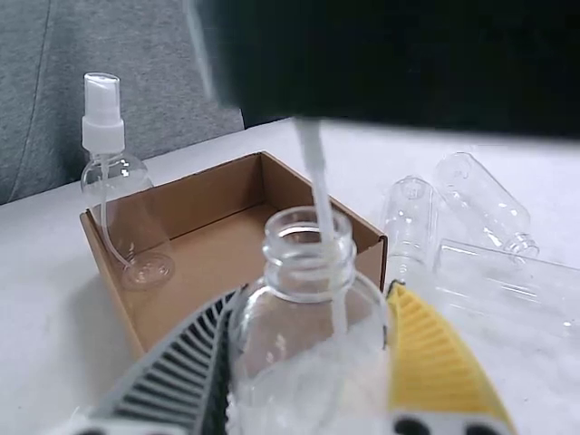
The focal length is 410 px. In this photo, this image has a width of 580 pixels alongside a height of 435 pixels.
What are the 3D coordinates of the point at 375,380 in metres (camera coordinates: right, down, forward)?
(0.020, 0.038, 0.097)

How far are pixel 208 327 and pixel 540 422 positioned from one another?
0.634ft

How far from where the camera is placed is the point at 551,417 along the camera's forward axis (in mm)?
207

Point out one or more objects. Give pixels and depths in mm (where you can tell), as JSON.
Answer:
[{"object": "cardboard box", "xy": [218, 239], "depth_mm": 339}, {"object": "open clear bottle", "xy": [307, 273]}]

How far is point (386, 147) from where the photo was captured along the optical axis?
1.469 feet

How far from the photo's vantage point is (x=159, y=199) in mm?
326

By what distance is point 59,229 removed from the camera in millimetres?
377

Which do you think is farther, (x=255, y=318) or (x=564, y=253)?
(x=564, y=253)

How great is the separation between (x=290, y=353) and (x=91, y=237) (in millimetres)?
224

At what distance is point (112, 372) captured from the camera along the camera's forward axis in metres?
0.247

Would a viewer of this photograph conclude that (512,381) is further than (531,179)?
No

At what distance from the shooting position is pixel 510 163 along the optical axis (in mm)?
397

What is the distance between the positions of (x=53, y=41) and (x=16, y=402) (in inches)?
12.55

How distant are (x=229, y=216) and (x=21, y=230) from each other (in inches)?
7.75

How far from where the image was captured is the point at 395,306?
0.371ft

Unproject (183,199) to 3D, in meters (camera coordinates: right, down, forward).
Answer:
(-0.089, -0.015, 0.336)

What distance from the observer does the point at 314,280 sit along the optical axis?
9.7cm

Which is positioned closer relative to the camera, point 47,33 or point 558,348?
point 558,348
